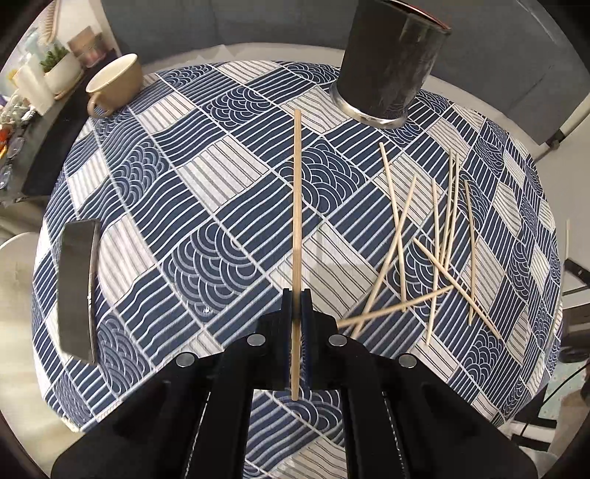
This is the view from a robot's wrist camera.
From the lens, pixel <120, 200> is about 20.3 cm away.
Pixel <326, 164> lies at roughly 23.5 cm from the camera.
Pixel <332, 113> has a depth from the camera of 26.1 cm.
